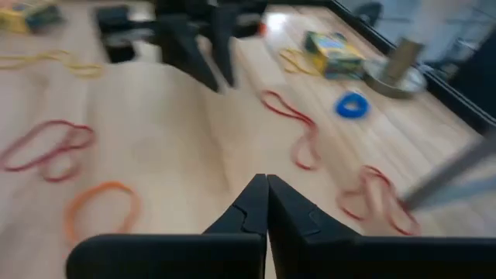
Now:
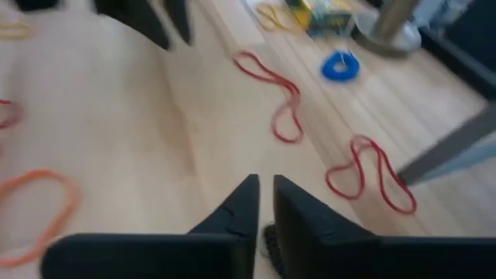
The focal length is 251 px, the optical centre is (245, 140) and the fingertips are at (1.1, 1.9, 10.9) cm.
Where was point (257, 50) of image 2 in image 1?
[280, 90]
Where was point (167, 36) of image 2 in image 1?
[216, 81]
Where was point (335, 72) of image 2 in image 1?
[348, 110]
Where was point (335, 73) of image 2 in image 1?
[347, 111]
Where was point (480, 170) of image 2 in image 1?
[478, 202]
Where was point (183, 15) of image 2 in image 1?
[228, 63]
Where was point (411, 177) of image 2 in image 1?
[414, 204]
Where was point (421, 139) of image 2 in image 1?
[424, 170]
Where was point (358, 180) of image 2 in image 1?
[367, 205]
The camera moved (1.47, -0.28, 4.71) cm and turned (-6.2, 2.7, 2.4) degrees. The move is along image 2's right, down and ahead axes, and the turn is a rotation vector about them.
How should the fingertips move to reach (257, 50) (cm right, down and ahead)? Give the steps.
Match in image 1: (280, 90)
Lens distortion: small
With the camera's turn undone = (280, 90) rotated by (6.2, -2.7, -2.4) degrees = (266, 60)
Shift in y = 60 - 50 = 10 px
Pixels from centre = 60 - 140 = -80 px
Depth = (focal length × move down - pixels from centre × move ahead) / shift = (251 × (-0.28) - (-80) × 4.71) / 10 = (-70.28 - (-376.8)) / 10 = 306.52 / 10 = 30.7 cm
Right of the camera = (x - centre x) × depth / focal length = (257 - 245) × 30.7 / 251 = 1.5 cm
Down from the camera = (y - centre y) × depth / focal length = (50 - 140) × 30.7 / 251 = -11.0 cm
Offset = (right, down, depth) - fingertips = (1.5, -11.0, 30.7) - (1.1, 1.9, 10.9) = (0.4, -12.9, 19.8) cm
Is that point where the fingertips would close? no
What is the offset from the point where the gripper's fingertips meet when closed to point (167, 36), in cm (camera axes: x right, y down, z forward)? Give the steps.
Match in image 1: (216, 81)
Lens distortion: small
With the camera's turn undone = (216, 81) rotated by (6.2, -2.7, -2.4) degrees = (200, 53)
Shift in x = 200 - 167 = 33 px
Pixels from centre = 200 - 245 = -45 px
Depth = (focal length × move right - pixels from centre × move ahead) / shift = (251 × 1.47 - (-45) × 4.71) / 33 = (368.97 - (-211.95)) / 33 = 580.92 / 33 = 17.6 cm
Right of the camera = (x - centre x) × depth / focal length = (167 - 245) × 17.6 / 251 = -5.5 cm
Down from the camera = (y - centre y) × depth / focal length = (36 - 140) × 17.6 / 251 = -7.3 cm
Offset = (right, down, depth) - fingertips = (-5.5, -7.3, 17.6) - (1.1, 1.9, 10.9) = (-6.6, -9.2, 6.7) cm
Is that point where the fingertips would close? no
